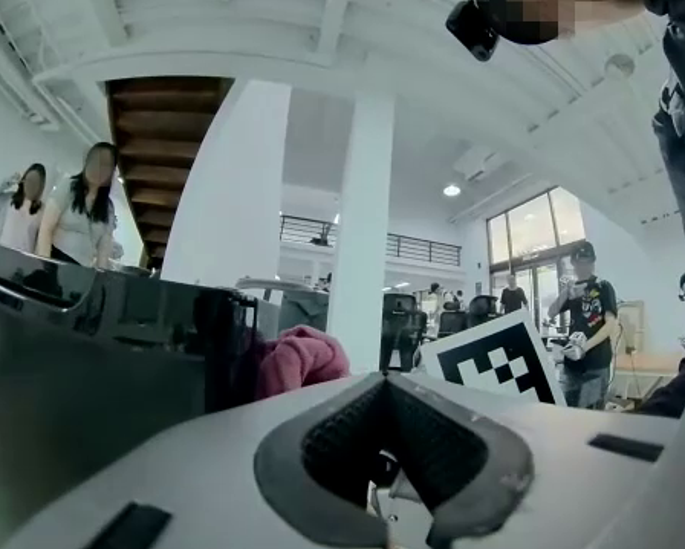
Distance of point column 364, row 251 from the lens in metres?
I'd say 1.02 meters.
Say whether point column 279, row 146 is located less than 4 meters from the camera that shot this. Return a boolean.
true
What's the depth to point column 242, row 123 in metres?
Looks like 1.47 meters.
